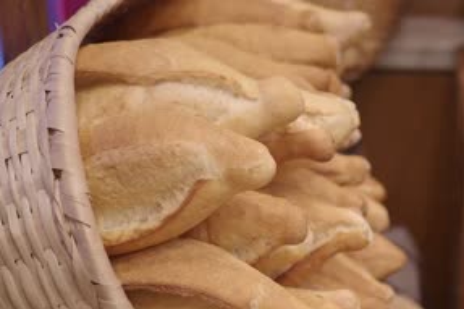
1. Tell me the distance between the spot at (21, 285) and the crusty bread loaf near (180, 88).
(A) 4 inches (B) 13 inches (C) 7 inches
(C)
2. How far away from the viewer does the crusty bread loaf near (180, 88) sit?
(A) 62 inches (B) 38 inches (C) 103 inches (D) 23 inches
(B)
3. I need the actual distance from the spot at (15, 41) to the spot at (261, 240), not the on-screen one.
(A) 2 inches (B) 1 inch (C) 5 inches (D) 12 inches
(D)
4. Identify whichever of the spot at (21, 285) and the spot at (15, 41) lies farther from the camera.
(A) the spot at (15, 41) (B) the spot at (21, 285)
(A)
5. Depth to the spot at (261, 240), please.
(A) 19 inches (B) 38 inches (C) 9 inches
(B)
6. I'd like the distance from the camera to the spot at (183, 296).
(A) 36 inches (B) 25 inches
(A)
